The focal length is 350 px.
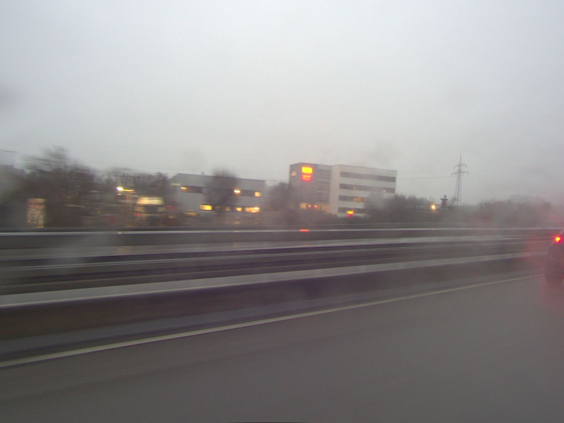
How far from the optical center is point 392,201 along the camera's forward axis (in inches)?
1566

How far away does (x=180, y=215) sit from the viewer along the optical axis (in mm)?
22830

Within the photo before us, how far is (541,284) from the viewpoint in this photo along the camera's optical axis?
22.6 feet

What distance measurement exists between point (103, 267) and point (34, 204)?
1583 cm

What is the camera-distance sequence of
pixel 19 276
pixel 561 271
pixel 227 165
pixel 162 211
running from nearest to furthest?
pixel 19 276, pixel 561 271, pixel 162 211, pixel 227 165

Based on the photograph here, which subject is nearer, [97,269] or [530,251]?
[97,269]

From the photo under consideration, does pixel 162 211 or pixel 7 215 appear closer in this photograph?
pixel 7 215

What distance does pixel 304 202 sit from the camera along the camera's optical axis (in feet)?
96.2

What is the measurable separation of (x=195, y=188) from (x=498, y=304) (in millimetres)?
76576

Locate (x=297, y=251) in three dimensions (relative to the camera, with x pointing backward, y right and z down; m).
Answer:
(-6.63, 0.30, 0.74)

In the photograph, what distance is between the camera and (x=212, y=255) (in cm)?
610

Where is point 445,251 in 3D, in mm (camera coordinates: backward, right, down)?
(-9257, 4289, 1004)

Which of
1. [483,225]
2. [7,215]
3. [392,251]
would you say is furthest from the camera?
[7,215]

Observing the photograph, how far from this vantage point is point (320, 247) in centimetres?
794

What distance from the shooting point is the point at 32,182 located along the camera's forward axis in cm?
1731

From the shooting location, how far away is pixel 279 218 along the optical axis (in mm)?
27088

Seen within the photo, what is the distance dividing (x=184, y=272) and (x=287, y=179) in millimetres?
48924

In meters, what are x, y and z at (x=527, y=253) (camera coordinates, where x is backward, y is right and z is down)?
(-7.03, 4.85, 0.80)

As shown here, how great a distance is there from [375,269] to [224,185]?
37616 mm

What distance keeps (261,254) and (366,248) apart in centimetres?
273

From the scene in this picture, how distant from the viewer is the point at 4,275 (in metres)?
4.30

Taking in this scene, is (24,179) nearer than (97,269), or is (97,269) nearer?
(97,269)

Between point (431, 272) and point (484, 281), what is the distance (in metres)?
1.10
